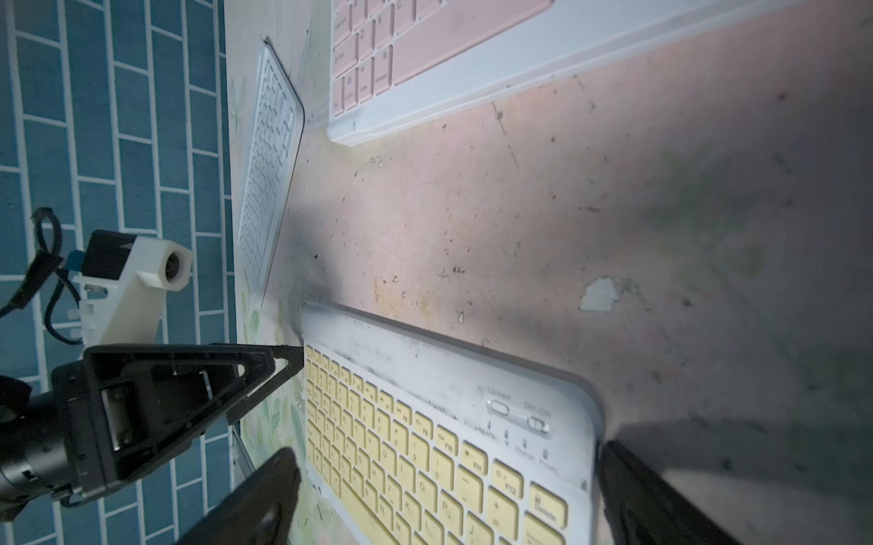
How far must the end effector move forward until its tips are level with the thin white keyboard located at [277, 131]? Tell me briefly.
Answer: 27.6 centimeters more.
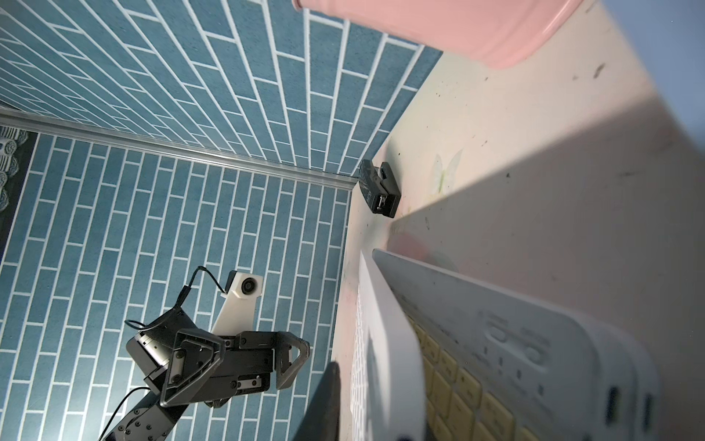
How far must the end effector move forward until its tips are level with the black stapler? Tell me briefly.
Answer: 21.5 centimeters more.
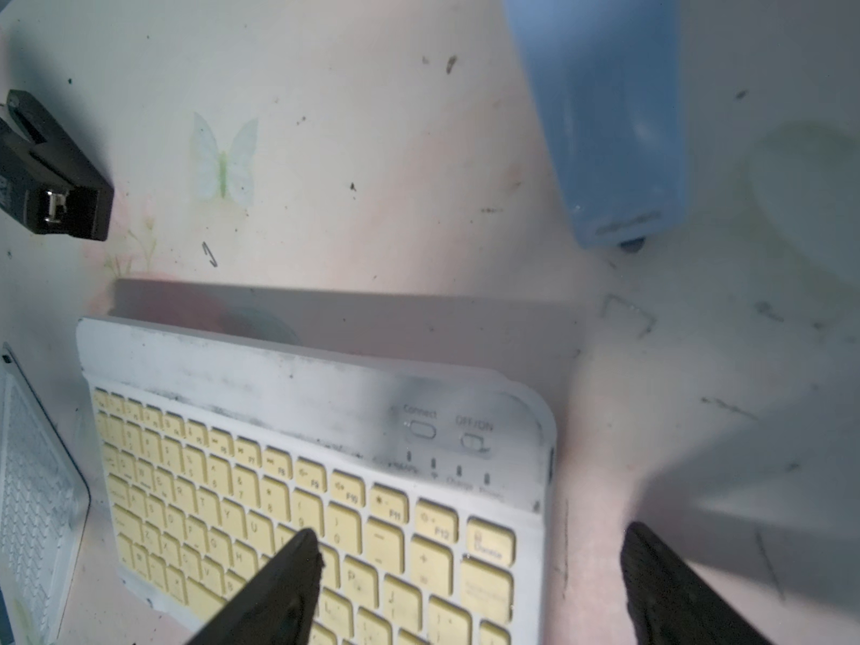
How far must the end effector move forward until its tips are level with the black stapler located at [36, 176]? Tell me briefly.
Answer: 12.1 centimeters more.
